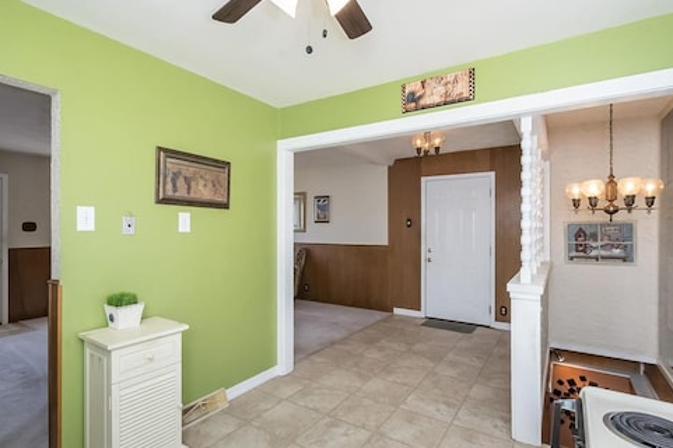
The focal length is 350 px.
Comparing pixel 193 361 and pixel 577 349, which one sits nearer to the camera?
pixel 193 361

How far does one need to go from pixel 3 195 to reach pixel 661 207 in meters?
8.06

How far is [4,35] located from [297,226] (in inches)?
201

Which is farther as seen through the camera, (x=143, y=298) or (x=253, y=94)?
(x=253, y=94)

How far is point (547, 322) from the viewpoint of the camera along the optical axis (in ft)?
12.4

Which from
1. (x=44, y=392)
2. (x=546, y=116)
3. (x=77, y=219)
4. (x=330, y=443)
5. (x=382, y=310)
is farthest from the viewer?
(x=382, y=310)

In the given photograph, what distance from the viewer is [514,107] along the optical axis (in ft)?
7.32

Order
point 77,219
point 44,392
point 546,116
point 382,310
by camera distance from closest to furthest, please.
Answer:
point 77,219 < point 44,392 < point 546,116 < point 382,310

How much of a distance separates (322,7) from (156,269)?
183 cm

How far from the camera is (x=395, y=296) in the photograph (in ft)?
18.4

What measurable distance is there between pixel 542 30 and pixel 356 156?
317cm

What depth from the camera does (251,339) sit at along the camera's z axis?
296 centimetres

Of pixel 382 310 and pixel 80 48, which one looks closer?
pixel 80 48

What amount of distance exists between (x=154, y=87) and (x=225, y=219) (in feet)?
3.38

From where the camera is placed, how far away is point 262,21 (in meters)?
1.88

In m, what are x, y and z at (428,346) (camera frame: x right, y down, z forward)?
(1.04, 1.39, 4.06)

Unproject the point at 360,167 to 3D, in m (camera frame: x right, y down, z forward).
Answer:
(0.37, -0.94, 5.91)

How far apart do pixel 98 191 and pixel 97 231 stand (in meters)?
0.23

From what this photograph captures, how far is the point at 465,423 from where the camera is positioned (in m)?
2.46

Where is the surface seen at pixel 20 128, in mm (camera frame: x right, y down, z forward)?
(-3499, -1057, 3755)

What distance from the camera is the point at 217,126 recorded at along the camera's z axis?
2.69m

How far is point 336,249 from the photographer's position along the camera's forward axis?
617 cm

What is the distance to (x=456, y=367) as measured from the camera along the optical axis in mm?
3446
